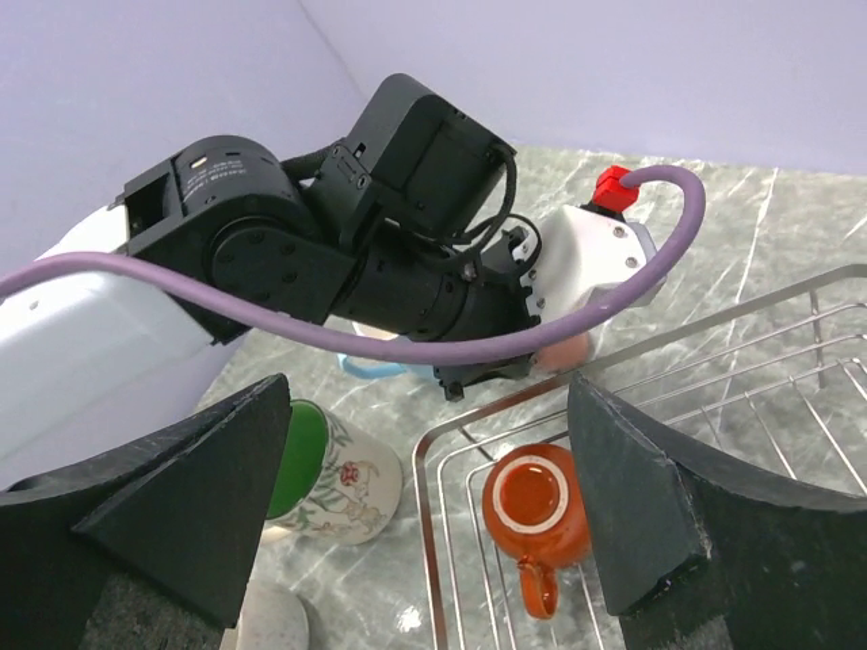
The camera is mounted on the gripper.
from the fingertips, is the rack near <778, 398> under 7 inches away
(yes/no)
no

